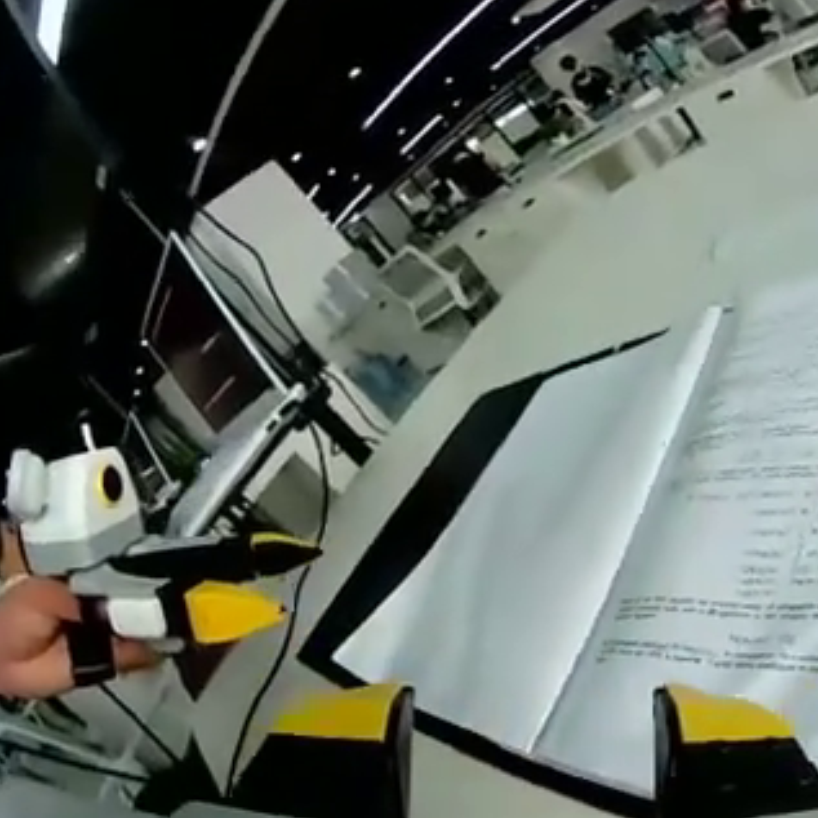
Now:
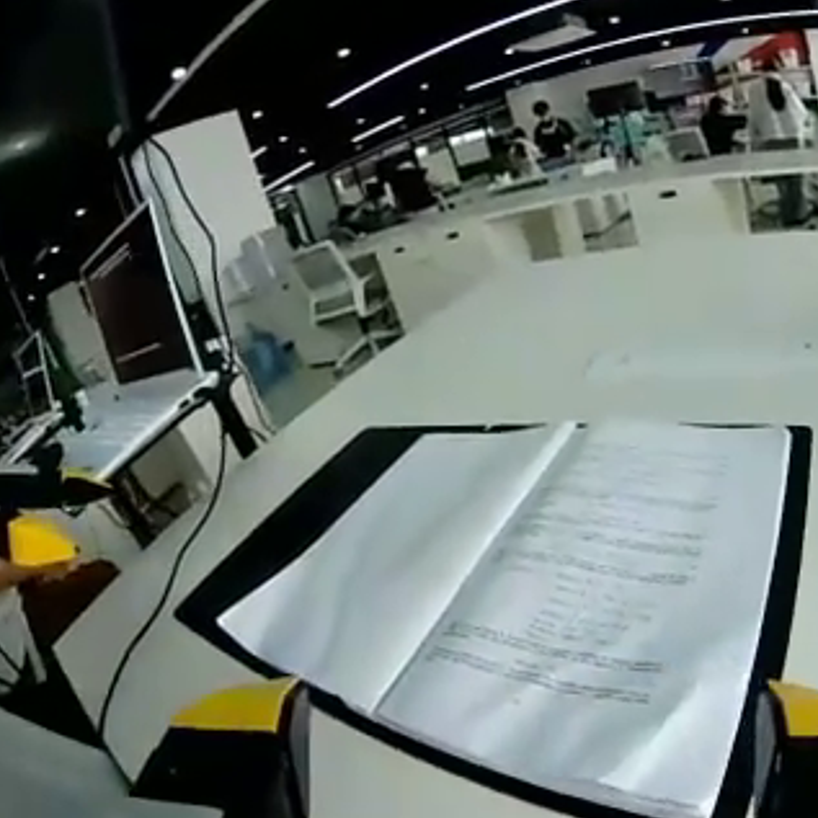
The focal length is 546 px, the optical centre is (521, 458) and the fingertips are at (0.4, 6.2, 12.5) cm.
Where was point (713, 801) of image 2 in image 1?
out of view
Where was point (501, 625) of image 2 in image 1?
[697, 588]
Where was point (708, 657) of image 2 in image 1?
out of view
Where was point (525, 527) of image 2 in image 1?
[697, 443]
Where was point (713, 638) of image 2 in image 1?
out of view
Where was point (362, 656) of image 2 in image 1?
[511, 672]
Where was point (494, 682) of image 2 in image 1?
[705, 678]
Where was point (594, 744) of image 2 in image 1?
out of view
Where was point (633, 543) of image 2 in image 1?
out of view
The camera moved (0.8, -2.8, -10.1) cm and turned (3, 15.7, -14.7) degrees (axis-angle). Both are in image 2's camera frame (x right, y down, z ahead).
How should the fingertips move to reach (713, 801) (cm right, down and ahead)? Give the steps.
In image 1: out of view, so can't triangulate
Depth by eye ≈ 18.3 cm
Right of the camera ≈ 7.9 cm
Down from the camera ≈ 14.2 cm
Offset = (right, down, depth) - fingertips = (7.9, 14.2, 18.3) - (0.4, 6.2, 12.5) = (7.5, 8.0, 5.8) cm
Would closing now pinch that exact spot? no
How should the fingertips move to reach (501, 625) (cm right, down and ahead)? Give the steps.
In image 1: (697, 588)
Lens distortion: small
With the camera's turn undone = (697, 588) rotated by (-3, -15.7, 14.7) degrees = (504, 633)
Shift in y = 633 - 625 = 8 px, too small to triangulate
Depth by eye ≈ 30.2 cm
Right of the camera ≈ -1.1 cm
Down from the camera ≈ 9.6 cm
Offset = (right, down, depth) - fingertips = (-1.1, 9.6, 30.2) - (0.4, 6.2, 12.5) = (-1.5, 3.4, 17.7) cm
Would closing now pinch that exact spot? no
